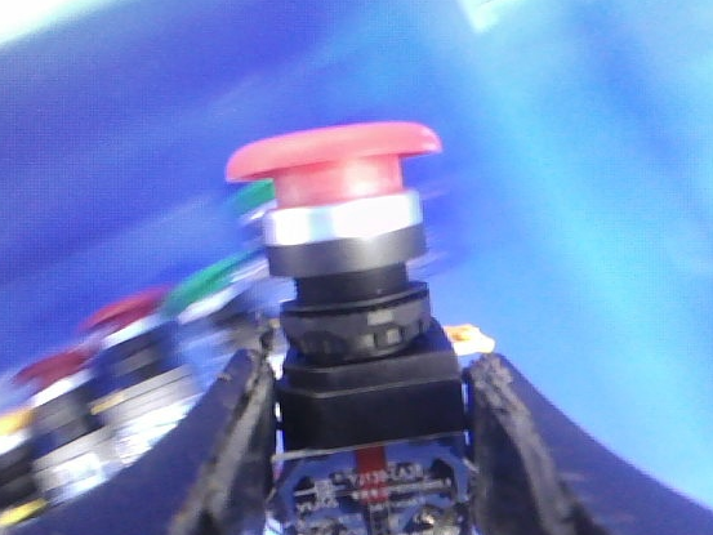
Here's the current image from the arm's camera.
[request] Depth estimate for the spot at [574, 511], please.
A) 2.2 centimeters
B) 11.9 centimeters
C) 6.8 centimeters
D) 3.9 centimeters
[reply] C
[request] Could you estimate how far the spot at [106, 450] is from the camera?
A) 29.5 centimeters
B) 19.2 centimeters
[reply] A
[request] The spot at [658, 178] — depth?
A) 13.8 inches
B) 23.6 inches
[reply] A
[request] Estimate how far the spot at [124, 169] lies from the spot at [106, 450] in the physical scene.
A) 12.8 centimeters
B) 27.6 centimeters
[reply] A
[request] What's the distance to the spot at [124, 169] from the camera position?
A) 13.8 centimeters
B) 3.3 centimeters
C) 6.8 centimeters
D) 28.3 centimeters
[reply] D
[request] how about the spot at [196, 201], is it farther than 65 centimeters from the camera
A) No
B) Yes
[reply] A
